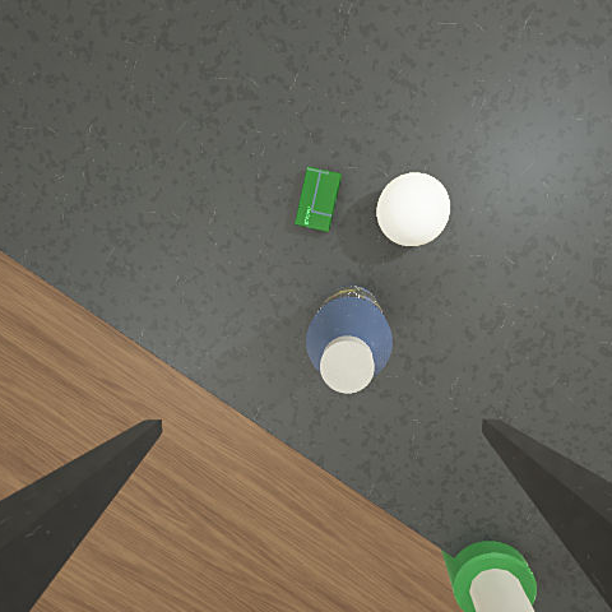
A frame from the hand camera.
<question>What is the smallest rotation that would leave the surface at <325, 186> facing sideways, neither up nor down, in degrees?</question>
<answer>90 deg</answer>
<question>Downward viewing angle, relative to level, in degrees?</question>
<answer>79 deg</answer>
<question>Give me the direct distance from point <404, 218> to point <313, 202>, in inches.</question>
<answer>4 inches</answer>
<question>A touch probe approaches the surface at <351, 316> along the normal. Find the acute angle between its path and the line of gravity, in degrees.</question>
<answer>65 deg</answer>
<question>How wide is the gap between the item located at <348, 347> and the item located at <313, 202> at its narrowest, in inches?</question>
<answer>2 inches</answer>
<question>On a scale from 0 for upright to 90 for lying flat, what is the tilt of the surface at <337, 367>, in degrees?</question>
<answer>90 deg</answer>
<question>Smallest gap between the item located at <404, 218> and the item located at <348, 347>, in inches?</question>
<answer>2 inches</answer>
